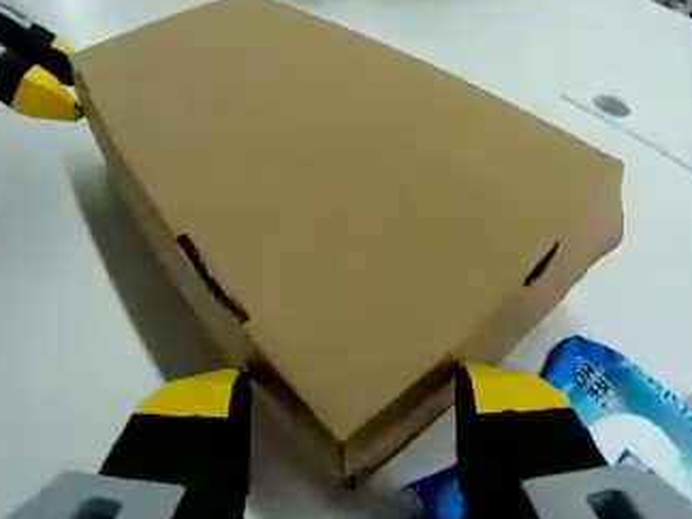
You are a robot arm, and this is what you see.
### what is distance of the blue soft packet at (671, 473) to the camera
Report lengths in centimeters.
12.3 cm

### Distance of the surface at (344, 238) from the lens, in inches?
5.2 in

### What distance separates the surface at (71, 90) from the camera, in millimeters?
257 mm

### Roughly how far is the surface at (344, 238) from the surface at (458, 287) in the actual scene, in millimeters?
36 mm

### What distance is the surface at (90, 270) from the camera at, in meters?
0.239 m

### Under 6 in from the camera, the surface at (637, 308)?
no

